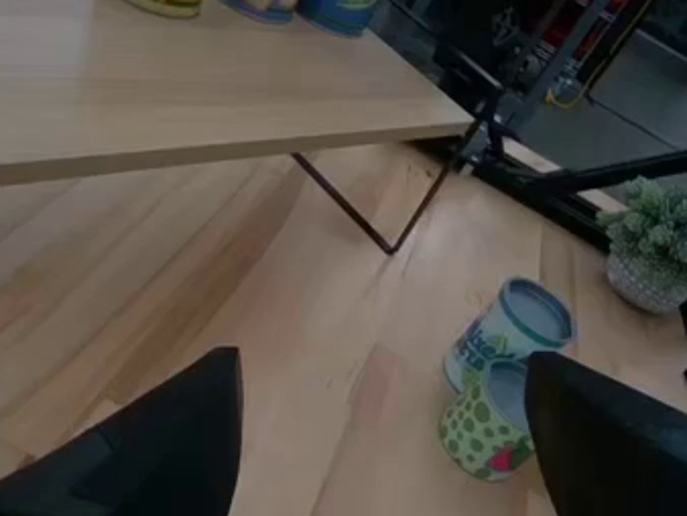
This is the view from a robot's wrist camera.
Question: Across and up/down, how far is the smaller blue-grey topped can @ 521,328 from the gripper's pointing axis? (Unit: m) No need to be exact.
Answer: right: 0.12 m and down: 0.14 m

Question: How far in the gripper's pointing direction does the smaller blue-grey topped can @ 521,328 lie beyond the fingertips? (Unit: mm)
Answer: 324 mm

